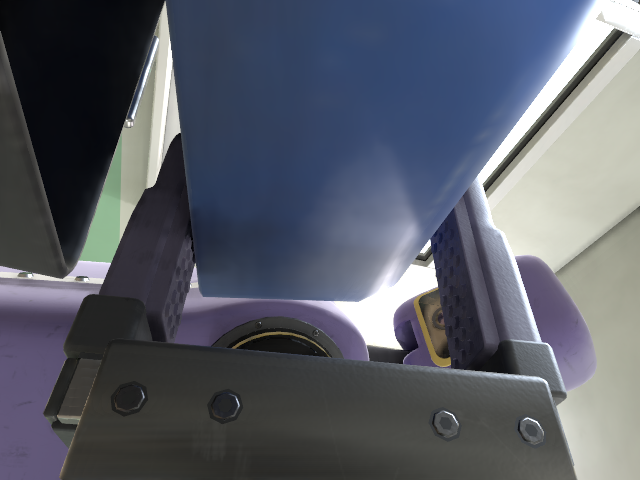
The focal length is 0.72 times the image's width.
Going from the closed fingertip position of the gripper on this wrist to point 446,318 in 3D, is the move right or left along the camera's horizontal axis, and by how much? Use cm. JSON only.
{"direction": "right", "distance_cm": 2.8}

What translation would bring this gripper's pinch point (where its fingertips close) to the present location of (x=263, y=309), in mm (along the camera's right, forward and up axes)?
(-40, 180, -65)

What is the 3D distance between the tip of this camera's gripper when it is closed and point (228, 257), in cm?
4.1

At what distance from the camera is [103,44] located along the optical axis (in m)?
0.164

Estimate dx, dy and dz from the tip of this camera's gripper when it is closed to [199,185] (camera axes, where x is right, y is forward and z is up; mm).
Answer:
(-23, -48, -9)

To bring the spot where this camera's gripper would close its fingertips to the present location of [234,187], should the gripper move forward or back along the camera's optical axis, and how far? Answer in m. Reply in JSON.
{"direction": "back", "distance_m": 0.048}

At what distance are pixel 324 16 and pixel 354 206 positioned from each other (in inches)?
1.55

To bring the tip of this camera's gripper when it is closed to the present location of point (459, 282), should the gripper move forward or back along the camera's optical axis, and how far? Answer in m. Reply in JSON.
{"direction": "back", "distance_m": 0.024}

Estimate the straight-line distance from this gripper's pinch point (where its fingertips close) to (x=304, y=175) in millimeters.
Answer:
51

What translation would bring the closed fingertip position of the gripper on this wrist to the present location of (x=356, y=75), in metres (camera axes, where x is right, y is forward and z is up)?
(0.003, -0.068, 0.003)

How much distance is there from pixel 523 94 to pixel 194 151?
50 mm

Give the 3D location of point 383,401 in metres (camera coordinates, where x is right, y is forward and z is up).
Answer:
(0.009, 0.068, -0.024)

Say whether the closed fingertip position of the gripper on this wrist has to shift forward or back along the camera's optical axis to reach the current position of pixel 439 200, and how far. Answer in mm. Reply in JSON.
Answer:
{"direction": "back", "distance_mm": 41}

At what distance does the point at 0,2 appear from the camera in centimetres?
15.6

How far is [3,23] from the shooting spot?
0.501 ft

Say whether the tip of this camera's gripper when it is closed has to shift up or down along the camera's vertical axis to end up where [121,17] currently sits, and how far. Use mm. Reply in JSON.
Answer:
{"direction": "up", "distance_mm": 64}

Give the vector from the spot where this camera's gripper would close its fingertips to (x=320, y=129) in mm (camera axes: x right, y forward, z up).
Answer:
(-2, -60, -2)

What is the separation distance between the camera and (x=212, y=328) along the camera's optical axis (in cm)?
30.1

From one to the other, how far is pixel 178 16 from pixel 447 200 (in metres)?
0.058

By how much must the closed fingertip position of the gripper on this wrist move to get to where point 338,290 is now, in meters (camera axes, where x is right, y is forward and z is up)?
(0.003, -0.009, -0.032)
